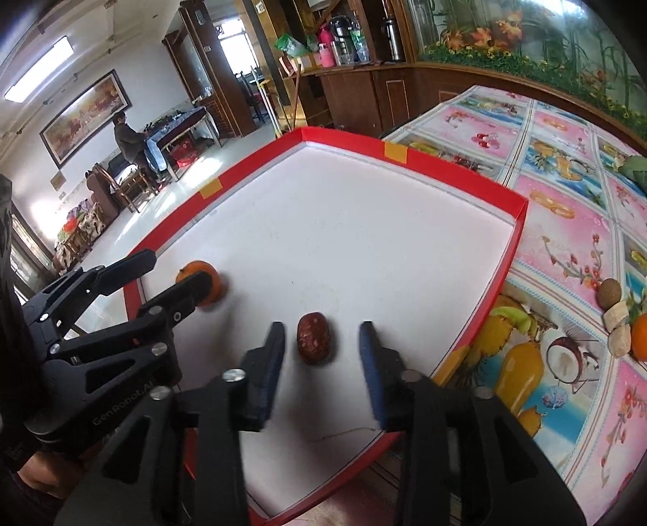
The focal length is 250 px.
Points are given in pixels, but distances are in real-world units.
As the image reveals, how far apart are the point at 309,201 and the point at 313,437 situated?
17.8 cm

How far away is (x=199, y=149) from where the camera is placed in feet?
11.03

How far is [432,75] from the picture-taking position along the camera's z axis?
2.945 ft

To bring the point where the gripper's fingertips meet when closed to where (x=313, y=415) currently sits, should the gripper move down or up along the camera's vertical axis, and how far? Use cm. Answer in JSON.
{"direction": "down", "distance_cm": 3.9}

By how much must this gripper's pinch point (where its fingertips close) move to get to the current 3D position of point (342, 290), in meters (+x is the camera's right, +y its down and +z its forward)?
(0.012, -0.022, 0.022)

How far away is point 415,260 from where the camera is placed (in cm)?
15.2

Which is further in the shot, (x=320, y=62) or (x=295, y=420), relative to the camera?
(x=320, y=62)

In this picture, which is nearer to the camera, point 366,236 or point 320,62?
point 366,236

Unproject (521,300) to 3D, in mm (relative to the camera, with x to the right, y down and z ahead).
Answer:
(127, 21, 118)

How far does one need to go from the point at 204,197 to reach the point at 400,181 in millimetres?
195

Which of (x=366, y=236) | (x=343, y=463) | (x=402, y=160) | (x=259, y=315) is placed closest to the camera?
(x=343, y=463)

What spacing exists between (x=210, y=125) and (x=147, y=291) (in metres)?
3.79

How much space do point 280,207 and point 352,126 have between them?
1515 millimetres

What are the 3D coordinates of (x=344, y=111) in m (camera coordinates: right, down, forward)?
(0.153, -1.003, 1.374)

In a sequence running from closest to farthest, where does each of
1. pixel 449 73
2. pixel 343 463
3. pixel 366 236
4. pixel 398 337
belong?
pixel 343 463 → pixel 398 337 → pixel 366 236 → pixel 449 73

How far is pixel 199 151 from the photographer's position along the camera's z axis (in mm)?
3345

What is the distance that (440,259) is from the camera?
0.15 meters

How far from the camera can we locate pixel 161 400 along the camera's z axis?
0.06m

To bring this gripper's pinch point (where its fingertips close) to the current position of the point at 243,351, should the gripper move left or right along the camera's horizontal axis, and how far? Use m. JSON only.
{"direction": "left", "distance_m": 0.048}

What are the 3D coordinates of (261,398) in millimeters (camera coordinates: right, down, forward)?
(-19, 42, 70)

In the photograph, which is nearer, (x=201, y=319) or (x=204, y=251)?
(x=201, y=319)

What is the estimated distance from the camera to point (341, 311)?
0.468 feet

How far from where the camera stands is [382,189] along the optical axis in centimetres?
20.1

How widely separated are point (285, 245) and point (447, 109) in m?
0.35

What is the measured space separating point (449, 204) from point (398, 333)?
11.5 centimetres

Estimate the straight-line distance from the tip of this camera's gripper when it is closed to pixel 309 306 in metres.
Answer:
0.03

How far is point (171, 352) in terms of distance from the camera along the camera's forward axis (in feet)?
0.27
